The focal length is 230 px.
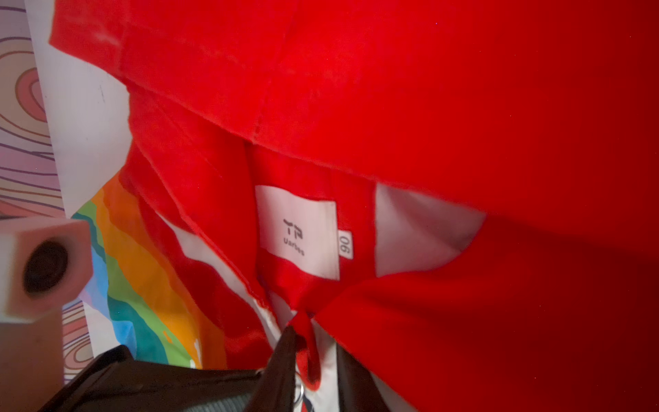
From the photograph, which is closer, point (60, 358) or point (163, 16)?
point (163, 16)

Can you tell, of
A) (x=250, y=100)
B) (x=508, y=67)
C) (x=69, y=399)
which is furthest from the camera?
(x=69, y=399)

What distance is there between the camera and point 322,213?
9.3cm

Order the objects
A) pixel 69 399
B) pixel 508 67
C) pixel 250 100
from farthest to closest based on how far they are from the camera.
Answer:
pixel 69 399 → pixel 250 100 → pixel 508 67

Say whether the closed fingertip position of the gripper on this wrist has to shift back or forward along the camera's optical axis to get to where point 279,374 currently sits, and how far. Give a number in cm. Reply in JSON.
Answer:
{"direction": "back", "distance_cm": 2.7}

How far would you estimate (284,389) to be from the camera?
65mm

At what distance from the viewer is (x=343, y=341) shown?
3.19 inches

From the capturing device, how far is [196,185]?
94 millimetres

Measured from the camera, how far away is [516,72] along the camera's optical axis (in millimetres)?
45

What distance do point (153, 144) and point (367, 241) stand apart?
0.09 meters

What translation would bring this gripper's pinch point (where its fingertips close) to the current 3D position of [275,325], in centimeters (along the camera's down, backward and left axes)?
(0.7, -2.6, 2.5)

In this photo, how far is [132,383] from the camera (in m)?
0.11

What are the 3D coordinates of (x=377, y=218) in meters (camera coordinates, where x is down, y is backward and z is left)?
(0.004, -0.079, -0.019)

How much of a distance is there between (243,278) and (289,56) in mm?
95

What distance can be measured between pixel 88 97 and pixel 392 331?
0.36m

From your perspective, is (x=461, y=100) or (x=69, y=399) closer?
(x=461, y=100)

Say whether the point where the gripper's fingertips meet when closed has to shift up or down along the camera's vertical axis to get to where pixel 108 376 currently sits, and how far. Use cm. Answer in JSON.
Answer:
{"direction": "down", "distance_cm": 2.5}

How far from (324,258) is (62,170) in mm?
519

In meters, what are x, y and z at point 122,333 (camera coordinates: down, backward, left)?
(0.116, -0.224, 0.194)

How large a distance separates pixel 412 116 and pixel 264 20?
0.150 feet

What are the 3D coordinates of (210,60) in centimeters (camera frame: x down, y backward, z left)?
(-4.1, -6.9, 3.3)

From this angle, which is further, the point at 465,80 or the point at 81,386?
the point at 81,386

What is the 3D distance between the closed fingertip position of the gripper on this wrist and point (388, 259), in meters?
0.04

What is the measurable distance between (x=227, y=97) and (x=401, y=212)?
6.2cm

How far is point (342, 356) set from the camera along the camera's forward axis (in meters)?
0.08

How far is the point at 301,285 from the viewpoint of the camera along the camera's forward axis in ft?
0.35

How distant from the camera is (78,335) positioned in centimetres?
49.2
